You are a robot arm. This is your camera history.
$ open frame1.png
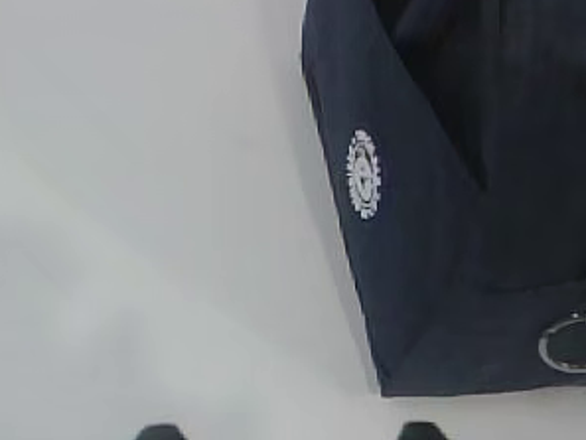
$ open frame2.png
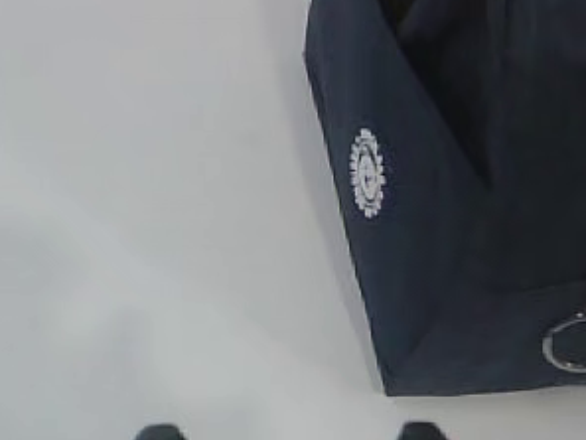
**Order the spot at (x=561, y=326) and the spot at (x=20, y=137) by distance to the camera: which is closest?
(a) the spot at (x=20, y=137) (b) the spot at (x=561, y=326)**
(b)

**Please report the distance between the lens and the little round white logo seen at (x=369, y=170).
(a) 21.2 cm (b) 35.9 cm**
(b)

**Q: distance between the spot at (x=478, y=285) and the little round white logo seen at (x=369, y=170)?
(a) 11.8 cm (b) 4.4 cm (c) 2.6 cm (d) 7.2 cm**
(d)

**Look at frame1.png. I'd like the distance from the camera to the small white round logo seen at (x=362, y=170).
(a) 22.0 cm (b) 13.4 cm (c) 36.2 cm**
(c)

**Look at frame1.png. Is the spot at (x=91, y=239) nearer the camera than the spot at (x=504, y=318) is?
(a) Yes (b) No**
(b)

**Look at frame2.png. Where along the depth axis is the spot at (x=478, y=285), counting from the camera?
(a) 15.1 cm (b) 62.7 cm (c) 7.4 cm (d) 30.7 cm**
(d)

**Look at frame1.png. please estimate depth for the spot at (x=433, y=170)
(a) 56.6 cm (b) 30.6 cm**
(b)

